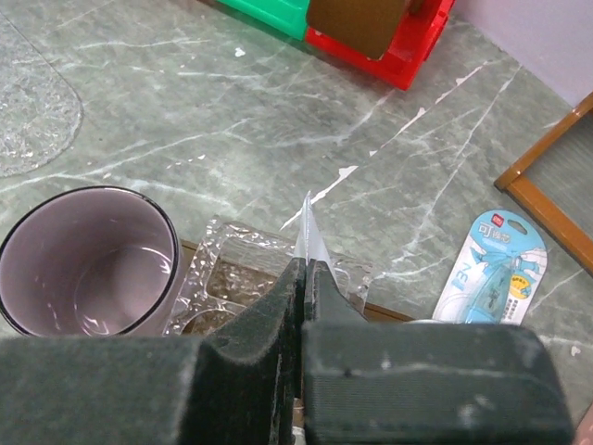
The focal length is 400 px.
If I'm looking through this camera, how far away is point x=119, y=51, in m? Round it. 0.42
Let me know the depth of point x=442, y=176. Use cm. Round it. 40
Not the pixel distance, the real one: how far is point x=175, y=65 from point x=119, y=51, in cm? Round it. 6
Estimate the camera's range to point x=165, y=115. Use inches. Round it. 15
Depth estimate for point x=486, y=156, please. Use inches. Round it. 16
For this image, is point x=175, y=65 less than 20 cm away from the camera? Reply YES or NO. NO
